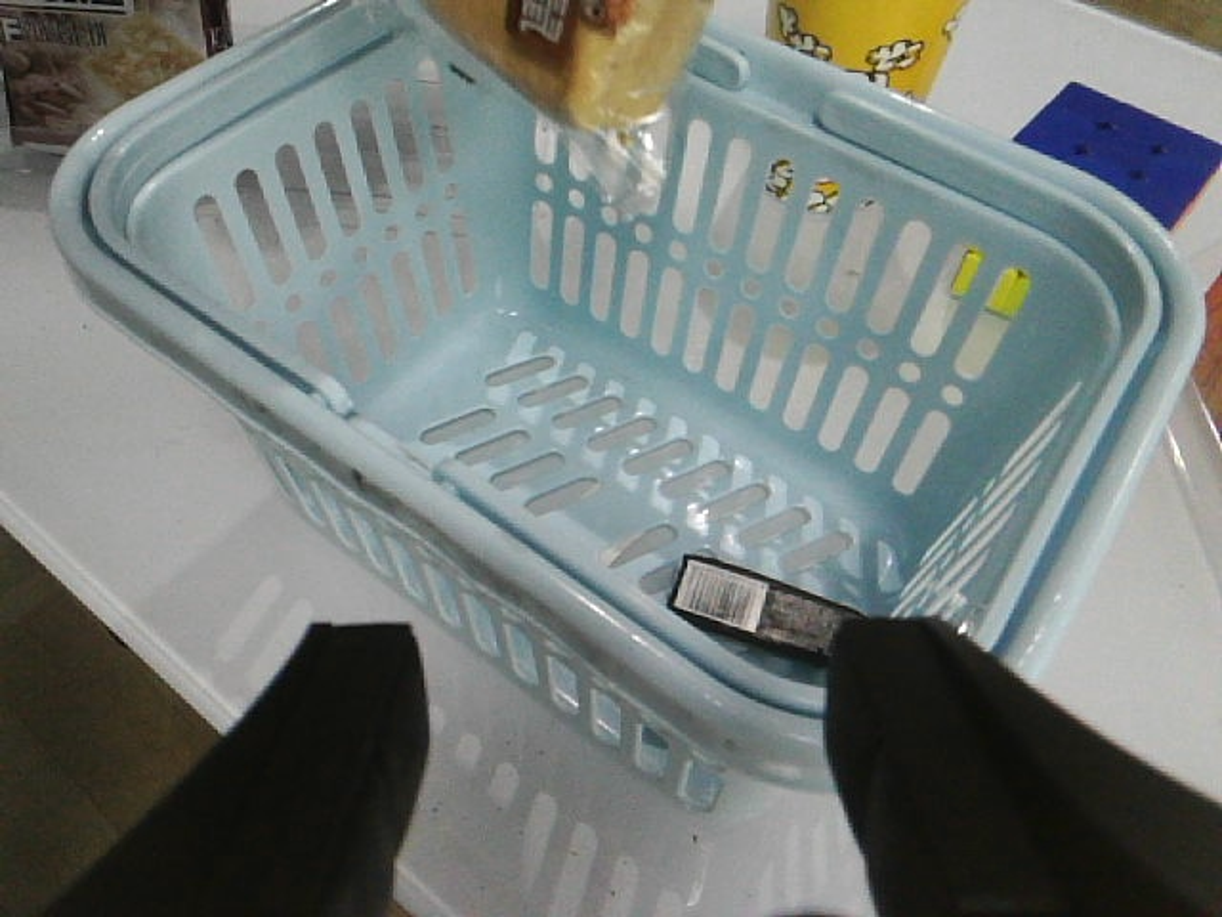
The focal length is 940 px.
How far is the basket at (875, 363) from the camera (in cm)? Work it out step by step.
Physical size ~ 25.5 cm
Edges: (428, 608), (781, 49)
Size in the image = sqrt((781 - 428)**2 + (608 - 49)**2) = 661 px
Depth = focal length * physical size / size in the image = 940 * 25.5 / 661 = 36.3 cm
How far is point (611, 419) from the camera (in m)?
0.467
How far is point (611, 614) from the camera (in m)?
0.212
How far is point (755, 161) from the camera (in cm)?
36.5
